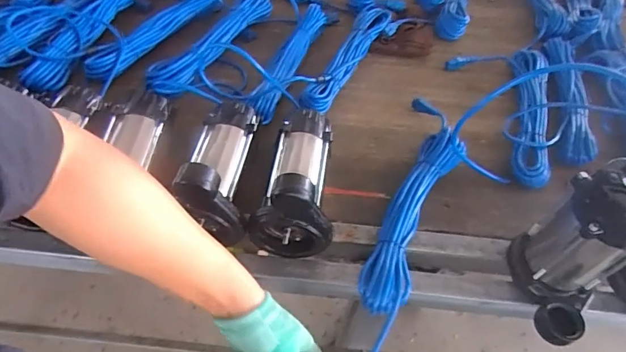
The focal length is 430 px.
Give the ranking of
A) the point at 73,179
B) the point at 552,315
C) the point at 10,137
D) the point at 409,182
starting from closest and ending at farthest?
the point at 10,137, the point at 73,179, the point at 552,315, the point at 409,182

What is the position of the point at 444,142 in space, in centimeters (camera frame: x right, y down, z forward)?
(22.7, -5.7, 74.2)

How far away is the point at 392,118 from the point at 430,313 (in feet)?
2.691

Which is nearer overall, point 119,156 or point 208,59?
point 119,156

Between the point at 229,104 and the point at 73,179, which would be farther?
the point at 229,104

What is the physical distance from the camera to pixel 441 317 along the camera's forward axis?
4.559 ft

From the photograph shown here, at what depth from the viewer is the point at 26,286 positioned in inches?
52.10

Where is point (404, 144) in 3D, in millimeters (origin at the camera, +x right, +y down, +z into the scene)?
(168, -58, 790)

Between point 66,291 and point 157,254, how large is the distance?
45.89 inches

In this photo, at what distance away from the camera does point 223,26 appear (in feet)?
3.116

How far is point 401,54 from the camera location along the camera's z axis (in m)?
0.941

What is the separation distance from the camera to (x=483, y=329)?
1380mm

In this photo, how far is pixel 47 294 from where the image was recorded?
1333mm

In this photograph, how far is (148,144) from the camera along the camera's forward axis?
708mm

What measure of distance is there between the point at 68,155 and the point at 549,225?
0.578m

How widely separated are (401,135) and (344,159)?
12.6cm

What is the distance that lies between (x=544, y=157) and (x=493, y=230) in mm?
162

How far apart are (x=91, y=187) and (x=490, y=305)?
0.554 m

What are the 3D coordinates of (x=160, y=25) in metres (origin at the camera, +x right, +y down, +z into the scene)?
(-0.326, -0.322, 0.921)

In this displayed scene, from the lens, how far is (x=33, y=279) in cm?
133.4

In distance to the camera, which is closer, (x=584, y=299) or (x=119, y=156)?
(x=119, y=156)

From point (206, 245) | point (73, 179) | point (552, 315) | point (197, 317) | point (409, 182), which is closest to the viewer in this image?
point (73, 179)

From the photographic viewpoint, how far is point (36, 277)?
133.8 centimetres
